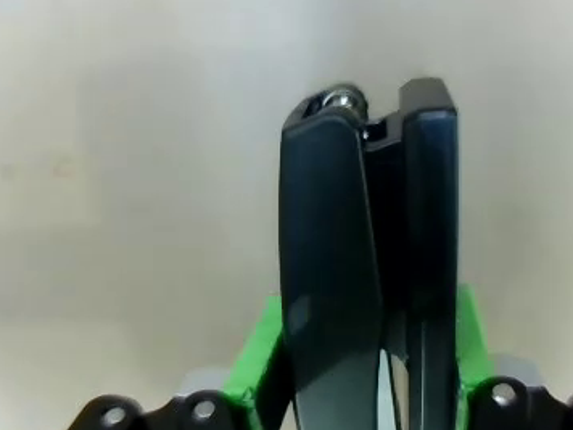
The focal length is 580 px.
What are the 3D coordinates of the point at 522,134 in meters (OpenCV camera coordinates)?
(0.071, -0.024, 0.167)

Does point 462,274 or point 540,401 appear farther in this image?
point 462,274

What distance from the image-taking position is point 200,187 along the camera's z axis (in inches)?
7.07

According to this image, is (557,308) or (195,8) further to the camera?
(557,308)

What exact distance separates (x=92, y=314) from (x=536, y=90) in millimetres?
165

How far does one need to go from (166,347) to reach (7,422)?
9.4cm

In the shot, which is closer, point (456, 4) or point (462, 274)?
point (456, 4)

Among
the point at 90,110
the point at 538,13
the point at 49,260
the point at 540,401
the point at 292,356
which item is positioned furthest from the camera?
the point at 49,260

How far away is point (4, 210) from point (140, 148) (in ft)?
0.188

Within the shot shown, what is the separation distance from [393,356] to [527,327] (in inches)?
3.40

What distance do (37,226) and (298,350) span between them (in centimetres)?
10.9

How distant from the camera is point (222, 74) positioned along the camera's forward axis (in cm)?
16.5

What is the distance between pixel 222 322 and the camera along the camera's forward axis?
19.9cm

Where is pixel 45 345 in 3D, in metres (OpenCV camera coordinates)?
(-0.092, 0.050, 0.209)

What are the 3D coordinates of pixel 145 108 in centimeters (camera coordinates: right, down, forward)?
(-4.2, -3.1, 17.1)

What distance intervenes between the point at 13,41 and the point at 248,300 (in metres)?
0.113

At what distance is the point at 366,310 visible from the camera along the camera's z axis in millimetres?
120

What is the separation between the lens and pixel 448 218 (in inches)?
4.35

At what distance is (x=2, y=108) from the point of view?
17.3cm

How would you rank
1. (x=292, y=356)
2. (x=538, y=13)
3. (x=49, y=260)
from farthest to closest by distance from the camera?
(x=49, y=260), (x=538, y=13), (x=292, y=356)

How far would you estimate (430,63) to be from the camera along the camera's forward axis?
160mm

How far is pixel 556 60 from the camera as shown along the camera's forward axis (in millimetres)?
157

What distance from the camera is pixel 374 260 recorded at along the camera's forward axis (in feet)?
0.380
